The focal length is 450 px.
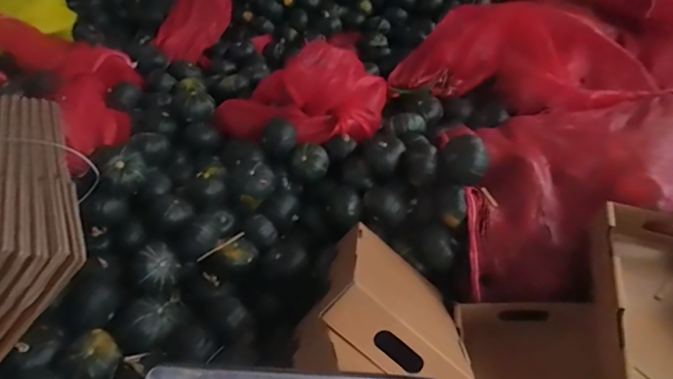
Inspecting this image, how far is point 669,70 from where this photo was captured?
3.949ft

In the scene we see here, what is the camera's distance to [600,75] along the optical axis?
48.83 inches

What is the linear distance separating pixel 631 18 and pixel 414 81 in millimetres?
666

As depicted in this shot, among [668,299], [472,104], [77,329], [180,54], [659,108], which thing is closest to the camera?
[668,299]

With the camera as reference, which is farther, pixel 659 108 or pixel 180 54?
pixel 180 54

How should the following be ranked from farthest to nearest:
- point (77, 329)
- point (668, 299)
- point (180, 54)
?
1. point (180, 54)
2. point (77, 329)
3. point (668, 299)

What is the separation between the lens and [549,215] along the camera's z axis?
793mm

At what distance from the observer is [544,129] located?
3.355ft

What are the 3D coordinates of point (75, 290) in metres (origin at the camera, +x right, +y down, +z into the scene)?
(-0.478, 0.185, 0.828)

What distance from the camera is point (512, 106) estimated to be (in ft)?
3.845

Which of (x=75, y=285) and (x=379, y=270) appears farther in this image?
(x=75, y=285)

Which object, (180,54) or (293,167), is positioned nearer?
(293,167)

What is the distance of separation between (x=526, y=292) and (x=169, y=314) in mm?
619

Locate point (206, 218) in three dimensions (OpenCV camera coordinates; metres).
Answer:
(-0.249, 0.056, 0.860)

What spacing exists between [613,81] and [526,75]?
0.268 m

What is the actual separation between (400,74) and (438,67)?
10.6 centimetres

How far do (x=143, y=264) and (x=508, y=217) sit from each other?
0.654 m

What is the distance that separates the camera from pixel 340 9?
164.4cm

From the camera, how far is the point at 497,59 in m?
1.180

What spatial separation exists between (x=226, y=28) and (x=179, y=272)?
1040 millimetres

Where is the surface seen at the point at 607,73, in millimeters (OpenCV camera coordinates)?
(736, -316, 1229)

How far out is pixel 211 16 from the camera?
155.4 cm

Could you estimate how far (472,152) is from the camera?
2.845ft
